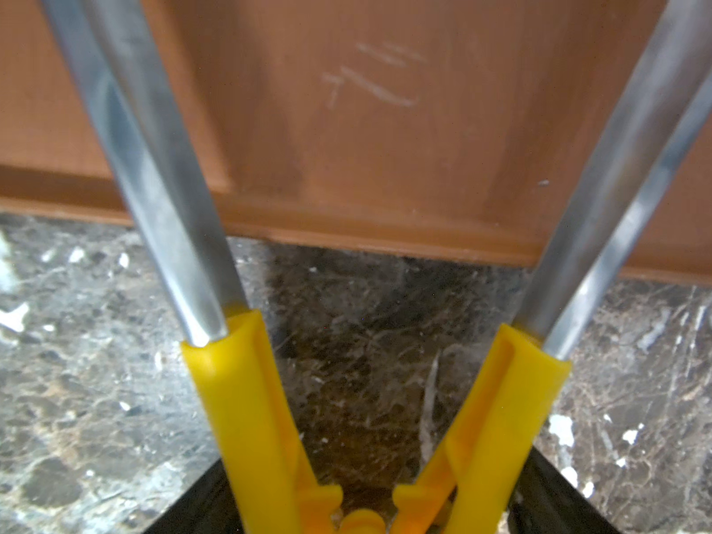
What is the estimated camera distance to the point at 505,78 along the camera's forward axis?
0.254ft

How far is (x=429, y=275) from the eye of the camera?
0.090m

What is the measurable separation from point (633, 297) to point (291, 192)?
0.373 ft

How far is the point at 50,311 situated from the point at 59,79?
56mm

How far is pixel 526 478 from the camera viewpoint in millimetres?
70

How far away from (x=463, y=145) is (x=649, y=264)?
70mm

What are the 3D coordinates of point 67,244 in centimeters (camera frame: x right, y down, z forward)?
(-7.6, -0.5, 8.6)

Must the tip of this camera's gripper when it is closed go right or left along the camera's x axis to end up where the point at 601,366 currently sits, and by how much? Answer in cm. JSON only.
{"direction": "right", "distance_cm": 7.8}

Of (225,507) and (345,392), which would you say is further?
(345,392)

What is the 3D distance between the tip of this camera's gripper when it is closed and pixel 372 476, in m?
0.017

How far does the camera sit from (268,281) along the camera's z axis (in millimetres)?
89

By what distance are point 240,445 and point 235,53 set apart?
0.267 feet

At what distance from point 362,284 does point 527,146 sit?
0.059 metres

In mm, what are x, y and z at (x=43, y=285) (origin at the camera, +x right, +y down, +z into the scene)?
(-84, 5, 88)

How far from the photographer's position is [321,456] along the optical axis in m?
0.100

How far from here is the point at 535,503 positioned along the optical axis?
0.217 feet

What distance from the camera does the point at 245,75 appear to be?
7.6cm

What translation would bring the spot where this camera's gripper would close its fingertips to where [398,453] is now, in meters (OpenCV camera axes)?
(0.007, 0.007, 0.007)

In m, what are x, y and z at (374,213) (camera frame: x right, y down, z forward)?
(0.005, -0.013, 0.083)

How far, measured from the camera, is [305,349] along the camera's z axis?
3.65 inches

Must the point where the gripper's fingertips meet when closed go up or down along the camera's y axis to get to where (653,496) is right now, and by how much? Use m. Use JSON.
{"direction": "down", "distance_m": 0.032}

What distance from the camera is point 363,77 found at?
7.7 cm

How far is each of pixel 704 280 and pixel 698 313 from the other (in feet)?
0.062

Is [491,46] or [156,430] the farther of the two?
[156,430]
